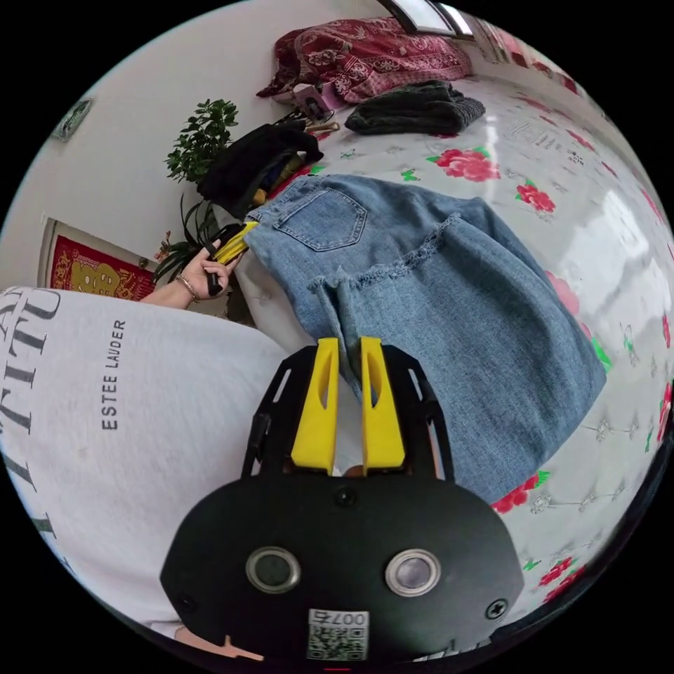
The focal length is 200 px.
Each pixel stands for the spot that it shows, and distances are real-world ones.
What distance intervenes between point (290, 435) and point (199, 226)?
138.9 centimetres

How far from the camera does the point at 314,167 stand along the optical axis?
46.0cm

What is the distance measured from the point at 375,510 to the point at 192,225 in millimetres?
1435

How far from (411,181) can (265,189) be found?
45.2cm

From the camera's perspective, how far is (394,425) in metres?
0.069

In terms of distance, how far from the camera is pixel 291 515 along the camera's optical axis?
3.9 cm

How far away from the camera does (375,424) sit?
7.0 centimetres

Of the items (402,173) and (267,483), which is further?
(402,173)

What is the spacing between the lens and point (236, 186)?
1.382 feet

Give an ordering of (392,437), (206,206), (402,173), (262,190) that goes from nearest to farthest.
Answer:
(392,437) → (402,173) → (262,190) → (206,206)

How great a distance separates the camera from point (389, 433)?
0.066 metres

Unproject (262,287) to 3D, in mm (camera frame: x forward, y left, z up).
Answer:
(410, 167, 126)

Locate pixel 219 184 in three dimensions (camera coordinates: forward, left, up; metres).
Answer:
(0.400, 0.345, 0.461)

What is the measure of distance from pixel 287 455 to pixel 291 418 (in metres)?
0.016

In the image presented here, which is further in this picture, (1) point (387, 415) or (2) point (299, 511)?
(1) point (387, 415)

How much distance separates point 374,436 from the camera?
6.6 cm

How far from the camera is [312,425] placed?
0.233 ft
